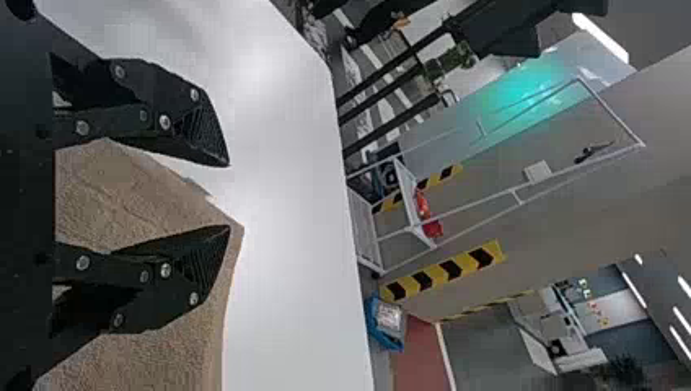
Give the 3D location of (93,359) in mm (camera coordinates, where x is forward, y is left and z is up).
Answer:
(194, 143, -92)

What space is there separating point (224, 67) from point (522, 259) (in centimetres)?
200.7

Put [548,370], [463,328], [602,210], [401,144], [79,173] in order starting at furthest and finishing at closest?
1. [548,370]
2. [463,328]
3. [401,144]
4. [602,210]
5. [79,173]

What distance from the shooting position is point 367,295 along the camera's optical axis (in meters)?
2.160

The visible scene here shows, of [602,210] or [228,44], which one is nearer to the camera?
[228,44]

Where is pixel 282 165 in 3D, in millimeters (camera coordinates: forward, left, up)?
(481, 92, 39)

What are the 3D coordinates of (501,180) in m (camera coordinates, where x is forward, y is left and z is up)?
(2.125, -0.905, 0.084)

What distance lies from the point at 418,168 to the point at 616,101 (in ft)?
3.919

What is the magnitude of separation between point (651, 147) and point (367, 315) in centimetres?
168.0

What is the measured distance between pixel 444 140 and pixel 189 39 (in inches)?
86.95

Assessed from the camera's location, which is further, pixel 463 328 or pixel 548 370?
pixel 548 370

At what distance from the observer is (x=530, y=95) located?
2285 mm

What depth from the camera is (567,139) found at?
1.986 metres

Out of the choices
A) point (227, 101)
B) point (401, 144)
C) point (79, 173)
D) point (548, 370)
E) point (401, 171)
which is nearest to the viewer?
point (79, 173)

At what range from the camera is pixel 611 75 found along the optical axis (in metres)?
2.259

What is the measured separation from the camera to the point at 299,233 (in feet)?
1.437

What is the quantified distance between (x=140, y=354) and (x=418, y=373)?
2.381m

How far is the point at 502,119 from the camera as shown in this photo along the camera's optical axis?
230.1 cm

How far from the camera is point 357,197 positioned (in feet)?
8.205

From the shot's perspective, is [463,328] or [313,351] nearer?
[313,351]

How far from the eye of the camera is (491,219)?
1912 mm

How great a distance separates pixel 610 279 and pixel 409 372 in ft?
40.353

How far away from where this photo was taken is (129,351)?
0.211 meters
